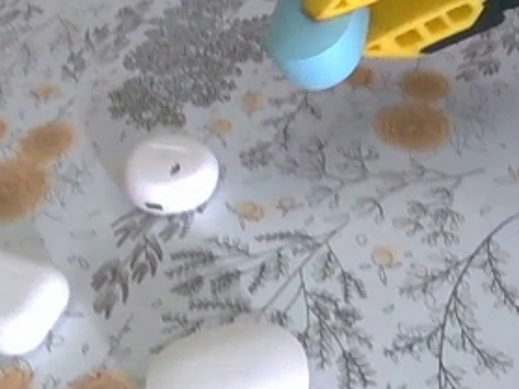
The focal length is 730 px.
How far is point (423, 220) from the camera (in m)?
0.340
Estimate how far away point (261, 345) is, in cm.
26.4
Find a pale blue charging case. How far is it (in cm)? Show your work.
Position in the image: (317, 53)
Opposite edges: (271, 18), (360, 61)
Apparent size = sqrt((360 - 271)^2 + (61 - 18)^2) = 99 px
Real size: about 4.3 cm
Depth = focal length * real size / apparent size = 730 * 4.3 / 99 = 31.7 cm
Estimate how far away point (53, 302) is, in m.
0.303
